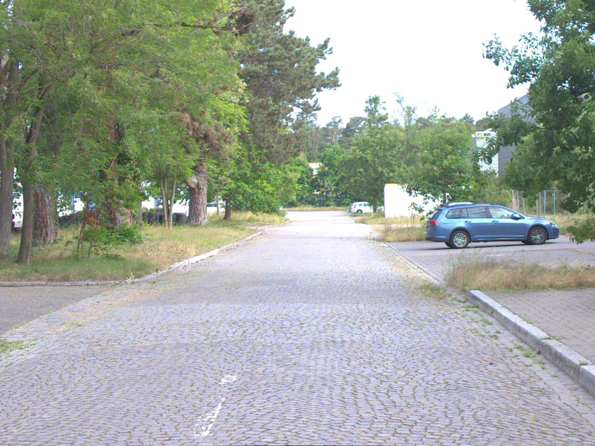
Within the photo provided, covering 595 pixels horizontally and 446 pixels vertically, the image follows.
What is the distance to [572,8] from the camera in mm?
21294

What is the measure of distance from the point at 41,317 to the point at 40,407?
340 inches

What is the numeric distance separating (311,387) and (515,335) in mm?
5394

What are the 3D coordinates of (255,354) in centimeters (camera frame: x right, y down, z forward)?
(-43, 132, 1286)

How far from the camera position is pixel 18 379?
11.7 m

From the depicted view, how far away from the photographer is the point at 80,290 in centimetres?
2350

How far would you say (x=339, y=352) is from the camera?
1307cm

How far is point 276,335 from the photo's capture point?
14.7m

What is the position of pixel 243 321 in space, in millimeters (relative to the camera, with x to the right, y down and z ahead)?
(-703, 1260, 16430)

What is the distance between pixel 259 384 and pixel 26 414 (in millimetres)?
2045

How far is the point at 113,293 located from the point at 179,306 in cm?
418

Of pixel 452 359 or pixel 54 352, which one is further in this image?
pixel 54 352

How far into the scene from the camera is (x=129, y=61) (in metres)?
24.4

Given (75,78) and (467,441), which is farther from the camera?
(75,78)

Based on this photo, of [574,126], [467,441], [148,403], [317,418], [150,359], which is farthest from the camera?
[574,126]

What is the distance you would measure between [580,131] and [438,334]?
7.28m

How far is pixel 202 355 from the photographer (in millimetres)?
12965

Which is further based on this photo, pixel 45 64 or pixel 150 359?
pixel 45 64

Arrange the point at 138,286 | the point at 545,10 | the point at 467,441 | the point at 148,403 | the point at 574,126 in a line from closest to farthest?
the point at 467,441 < the point at 148,403 < the point at 574,126 < the point at 545,10 < the point at 138,286

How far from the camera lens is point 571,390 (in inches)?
439

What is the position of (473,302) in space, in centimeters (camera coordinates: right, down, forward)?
(279, 125, 2013)

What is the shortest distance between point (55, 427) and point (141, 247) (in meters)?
25.4

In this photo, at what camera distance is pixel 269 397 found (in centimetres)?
996
